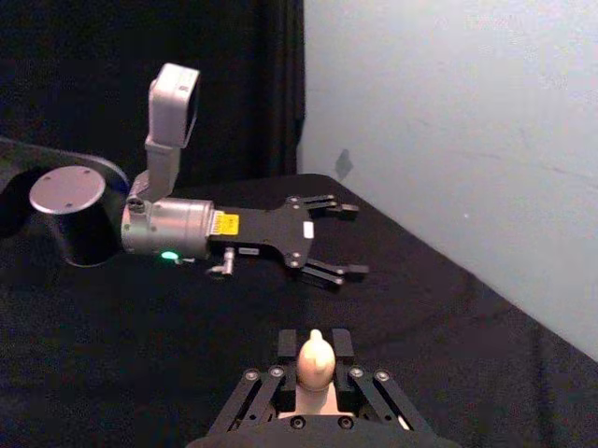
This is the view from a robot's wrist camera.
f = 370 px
So how far away from us is the point at (88, 116) in this picture? [cm] -> The distance from the camera to the point at (88, 116) is 78 cm.
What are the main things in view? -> robot arm, grippers, pale rounded object, black cloth, pale wall
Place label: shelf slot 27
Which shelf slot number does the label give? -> slot 27
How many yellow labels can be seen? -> one
How far from the camera would you say the point at (317, 358) is? [cm] -> The range from the camera to the point at (317, 358) is 14 cm.
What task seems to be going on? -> A gripper is holding a pale rounded object near another robot arm.
between the point at (375, 278) and the point at (304, 321) which is further from camera -> Comparing how far the point at (375, 278) and the point at (304, 321) are from the camera, the farther is the point at (375, 278).
Which is closest to the camera between the point at (523, 297) and the point at (143, 409)? -> The nearer to the camera, of the point at (523, 297) and the point at (143, 409), is the point at (143, 409).
